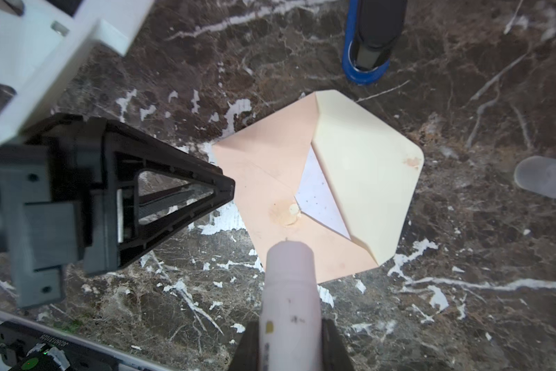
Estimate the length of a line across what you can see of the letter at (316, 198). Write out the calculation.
Actual size ≈ 3.3 cm
Endpoints: (299, 206), (331, 192)
Size in pixels = sqrt((331 - 299)^2 + (206 - 192)^2) = 35 px
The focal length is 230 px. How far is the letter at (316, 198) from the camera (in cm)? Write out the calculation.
Depth = focal length * actual size / size in pixels = 230 * 3.3 / 35 = 21.7 cm
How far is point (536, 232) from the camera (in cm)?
19.4
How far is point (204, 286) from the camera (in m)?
0.270
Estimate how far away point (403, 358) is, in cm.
24.1
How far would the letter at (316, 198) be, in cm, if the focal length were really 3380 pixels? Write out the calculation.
Depth = focal length * actual size / size in pixels = 3380 * 3.3 / 35 = 318.7 cm
